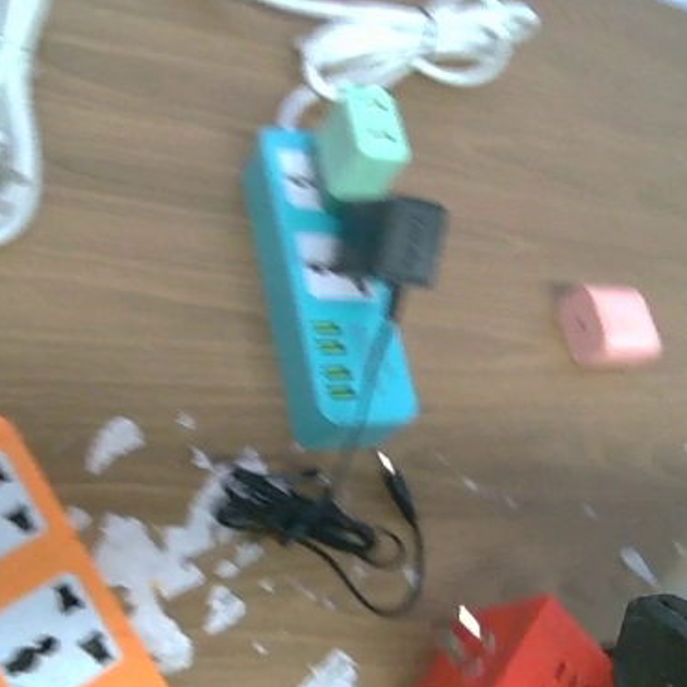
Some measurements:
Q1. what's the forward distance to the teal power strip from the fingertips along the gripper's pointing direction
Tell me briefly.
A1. Approx. 23.6 cm.

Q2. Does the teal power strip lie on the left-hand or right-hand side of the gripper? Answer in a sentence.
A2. It's right for the teal power strip.

